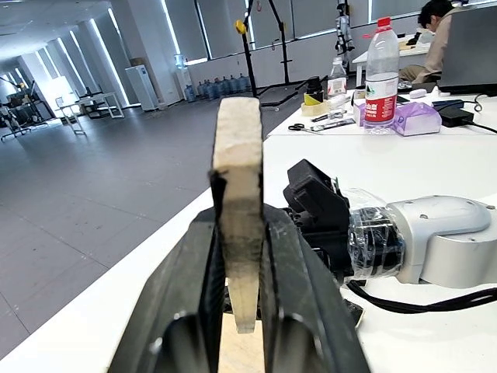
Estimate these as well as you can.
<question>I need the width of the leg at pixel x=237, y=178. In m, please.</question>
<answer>0.012 meters</answer>
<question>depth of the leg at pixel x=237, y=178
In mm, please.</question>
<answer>63 millimeters</answer>
